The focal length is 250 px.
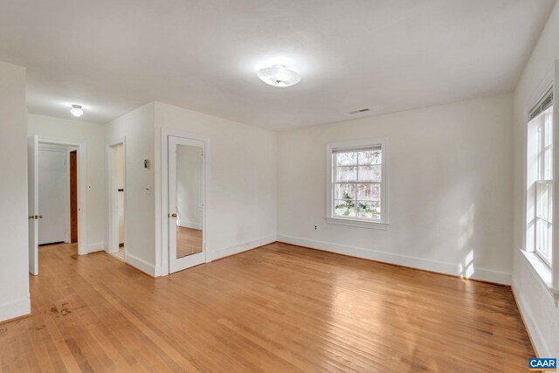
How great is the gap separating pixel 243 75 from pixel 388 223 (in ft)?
11.1

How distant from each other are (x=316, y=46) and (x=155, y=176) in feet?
9.41

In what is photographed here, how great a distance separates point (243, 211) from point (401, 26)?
4100 mm

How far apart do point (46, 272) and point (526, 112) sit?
6.71 meters

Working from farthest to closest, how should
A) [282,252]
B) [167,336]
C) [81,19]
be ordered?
[282,252] → [167,336] → [81,19]

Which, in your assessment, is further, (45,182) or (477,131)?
(45,182)

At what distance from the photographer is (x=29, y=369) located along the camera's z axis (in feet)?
6.26

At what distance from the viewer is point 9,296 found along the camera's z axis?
257cm

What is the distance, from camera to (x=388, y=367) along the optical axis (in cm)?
192

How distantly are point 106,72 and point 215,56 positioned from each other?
133 cm

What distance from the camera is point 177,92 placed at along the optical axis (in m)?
3.35

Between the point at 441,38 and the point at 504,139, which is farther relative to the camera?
the point at 504,139

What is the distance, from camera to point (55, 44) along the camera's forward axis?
7.25 feet

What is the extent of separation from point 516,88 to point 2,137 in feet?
19.3

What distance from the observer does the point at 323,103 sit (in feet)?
12.6

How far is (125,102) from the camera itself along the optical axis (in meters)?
3.75

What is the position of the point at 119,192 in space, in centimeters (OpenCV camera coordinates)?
(-334, 13, 522)

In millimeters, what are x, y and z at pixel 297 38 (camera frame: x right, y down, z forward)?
(151, -1249, 2115)

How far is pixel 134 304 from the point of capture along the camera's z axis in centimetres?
293

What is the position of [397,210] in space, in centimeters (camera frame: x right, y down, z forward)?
(205, 41, 433)

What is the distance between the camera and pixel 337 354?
2.07 m

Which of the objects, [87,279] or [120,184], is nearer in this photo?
[87,279]

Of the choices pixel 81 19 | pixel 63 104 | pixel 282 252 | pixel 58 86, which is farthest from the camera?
pixel 282 252
